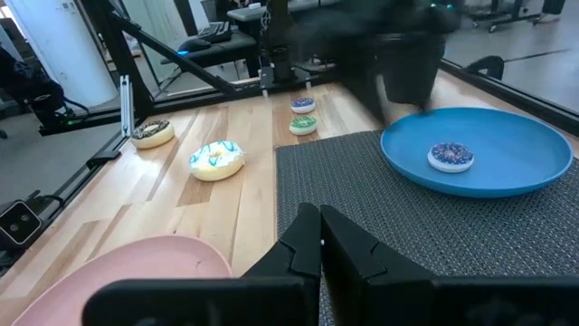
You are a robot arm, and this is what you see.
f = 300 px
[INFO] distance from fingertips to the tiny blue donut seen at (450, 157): 31.1 centimetres
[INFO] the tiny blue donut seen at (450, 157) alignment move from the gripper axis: right 18.5 centimetres, down 5.9 centimetres
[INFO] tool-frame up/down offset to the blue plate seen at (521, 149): down 5.3 centimetres
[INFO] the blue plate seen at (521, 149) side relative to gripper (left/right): right
